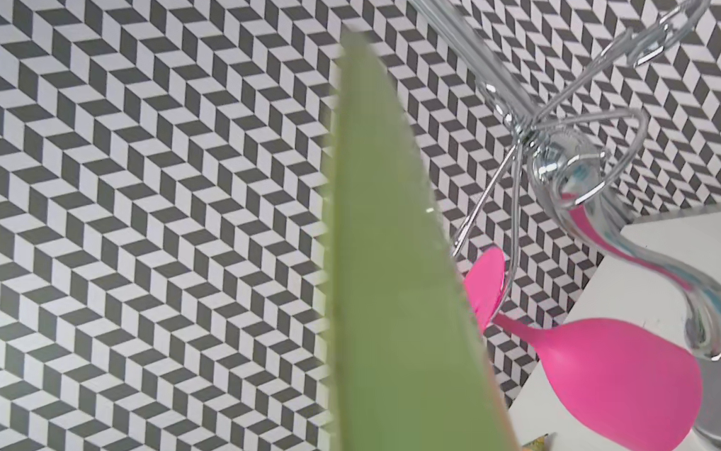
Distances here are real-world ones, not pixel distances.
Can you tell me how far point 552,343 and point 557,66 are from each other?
0.481 metres

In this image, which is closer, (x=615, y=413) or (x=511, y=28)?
(x=615, y=413)

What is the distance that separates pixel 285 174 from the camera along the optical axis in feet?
2.303

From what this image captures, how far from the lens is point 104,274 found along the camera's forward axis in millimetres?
667

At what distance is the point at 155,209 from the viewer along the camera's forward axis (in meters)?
0.677

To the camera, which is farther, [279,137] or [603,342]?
[279,137]

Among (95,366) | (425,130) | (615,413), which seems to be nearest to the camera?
(615,413)

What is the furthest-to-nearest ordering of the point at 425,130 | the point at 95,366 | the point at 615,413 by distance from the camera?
the point at 425,130 → the point at 95,366 → the point at 615,413

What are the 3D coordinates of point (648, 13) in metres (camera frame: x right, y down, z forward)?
(0.304, -0.213, 0.477)

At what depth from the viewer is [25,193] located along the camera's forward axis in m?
0.661

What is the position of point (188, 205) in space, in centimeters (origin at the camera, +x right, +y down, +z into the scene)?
(-19.7, -1.5, 68.3)

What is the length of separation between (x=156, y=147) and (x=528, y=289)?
55.0cm

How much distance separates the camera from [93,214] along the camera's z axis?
2.192 ft

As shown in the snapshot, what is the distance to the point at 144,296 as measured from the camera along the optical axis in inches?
26.38

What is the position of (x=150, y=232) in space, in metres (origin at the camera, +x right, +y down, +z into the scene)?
(-0.238, 0.016, 0.675)

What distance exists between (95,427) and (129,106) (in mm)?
359

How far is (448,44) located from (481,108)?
0.319ft

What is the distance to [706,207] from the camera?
0.581 m

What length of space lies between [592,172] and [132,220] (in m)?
0.559

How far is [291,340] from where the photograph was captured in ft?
2.260

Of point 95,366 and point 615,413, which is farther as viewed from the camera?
point 95,366

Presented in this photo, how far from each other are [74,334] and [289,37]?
0.428 meters

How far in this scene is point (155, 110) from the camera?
0.683 m
